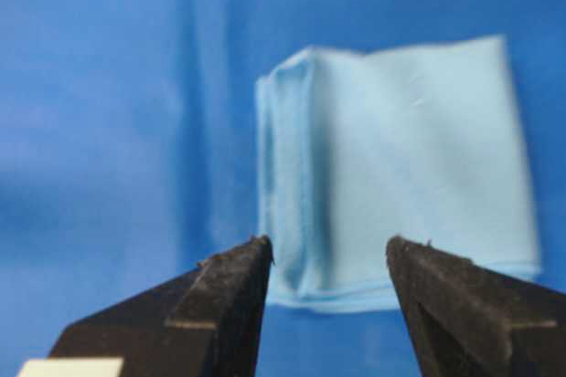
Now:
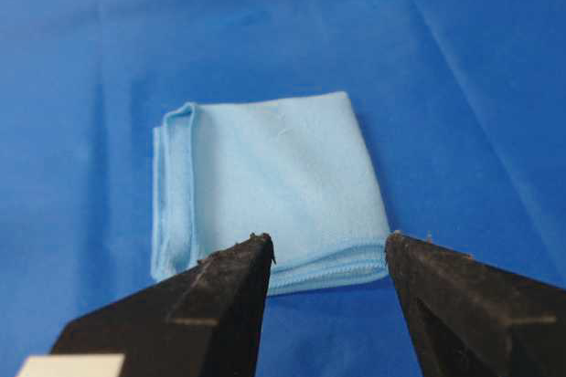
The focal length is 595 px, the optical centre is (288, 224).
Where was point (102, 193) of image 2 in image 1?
[201, 159]
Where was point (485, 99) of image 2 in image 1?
out of view
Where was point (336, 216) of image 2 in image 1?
[476, 225]
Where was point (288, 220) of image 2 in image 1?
[418, 224]
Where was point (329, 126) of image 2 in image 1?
[474, 91]
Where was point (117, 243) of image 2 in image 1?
[221, 229]
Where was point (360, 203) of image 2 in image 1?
[506, 207]
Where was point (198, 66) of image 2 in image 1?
out of view
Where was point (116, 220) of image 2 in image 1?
[219, 198]
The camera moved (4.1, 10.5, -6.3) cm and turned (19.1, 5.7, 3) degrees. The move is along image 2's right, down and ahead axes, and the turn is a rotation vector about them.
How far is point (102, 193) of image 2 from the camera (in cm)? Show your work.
Match in image 1: (201, 159)
Lens distortion: small
Corrected for the turn = (201, 159) rotated by (-19.1, -5.7, -3) degrees = (138, 367)
Shift in y = 367 - 193 = 174 px
Pixels from centre = 367 - 224 = 143 px
Depth = (focal length * move down - pixels from centre * move ahead) / shift = (595 * 10.5 - 143 * (-6.3)) / 174 = (6247.5 - (-900.9)) / 174 = 7148.4 / 174 = 41.1 cm
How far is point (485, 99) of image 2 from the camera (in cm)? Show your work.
Match in image 1: out of view, so can't triangulate
Depth by eye: about 45.3 cm
